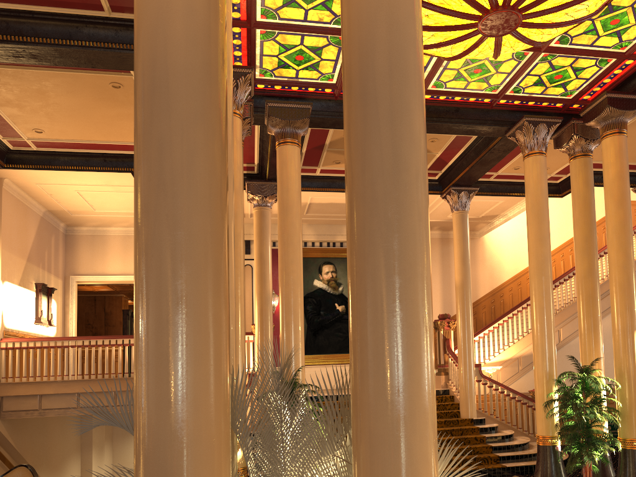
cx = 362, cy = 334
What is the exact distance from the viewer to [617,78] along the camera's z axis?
7.96m

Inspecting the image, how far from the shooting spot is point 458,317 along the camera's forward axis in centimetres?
1160

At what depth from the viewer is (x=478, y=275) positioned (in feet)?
56.5

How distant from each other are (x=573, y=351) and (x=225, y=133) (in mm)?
12870

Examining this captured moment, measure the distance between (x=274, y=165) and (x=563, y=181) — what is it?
6.67 metres

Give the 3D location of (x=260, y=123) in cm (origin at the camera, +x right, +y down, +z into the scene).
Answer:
(-159, -325, 832)

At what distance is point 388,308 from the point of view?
208 centimetres

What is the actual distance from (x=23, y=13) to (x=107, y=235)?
9.71 m

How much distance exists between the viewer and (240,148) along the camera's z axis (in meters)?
6.88

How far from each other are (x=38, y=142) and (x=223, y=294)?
943 centimetres

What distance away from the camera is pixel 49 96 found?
7.86 m

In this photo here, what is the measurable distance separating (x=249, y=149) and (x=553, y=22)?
5.88 m

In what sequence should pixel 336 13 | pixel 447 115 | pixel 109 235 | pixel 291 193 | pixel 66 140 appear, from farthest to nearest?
pixel 109 235
pixel 66 140
pixel 447 115
pixel 291 193
pixel 336 13

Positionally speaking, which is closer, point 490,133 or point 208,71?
point 208,71

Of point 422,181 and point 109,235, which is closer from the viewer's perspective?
point 422,181

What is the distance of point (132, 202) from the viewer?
13067 millimetres

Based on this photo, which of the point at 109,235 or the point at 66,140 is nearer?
the point at 66,140

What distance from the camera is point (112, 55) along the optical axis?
253 inches

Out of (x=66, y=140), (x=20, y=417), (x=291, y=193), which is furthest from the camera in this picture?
(x=20, y=417)

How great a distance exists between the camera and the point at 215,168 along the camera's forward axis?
6.71ft

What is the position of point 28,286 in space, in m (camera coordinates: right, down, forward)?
(-7.63, -1.10, 12.40)

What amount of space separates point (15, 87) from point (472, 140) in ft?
23.9

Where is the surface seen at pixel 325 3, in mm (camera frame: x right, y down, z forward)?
(-451, -3731, 6081)
